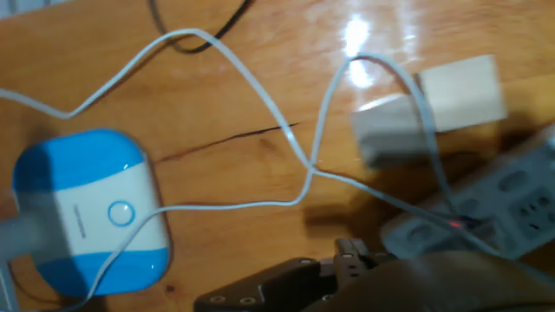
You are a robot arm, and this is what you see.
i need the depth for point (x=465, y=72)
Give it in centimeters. 28.9 centimeters
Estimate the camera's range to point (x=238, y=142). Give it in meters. 0.384 meters
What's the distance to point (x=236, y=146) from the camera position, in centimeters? 38.5 centimeters
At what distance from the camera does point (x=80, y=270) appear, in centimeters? 40.5 centimeters
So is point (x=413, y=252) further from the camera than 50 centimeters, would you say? nope
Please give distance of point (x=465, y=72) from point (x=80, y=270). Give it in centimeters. 40.3 centimeters
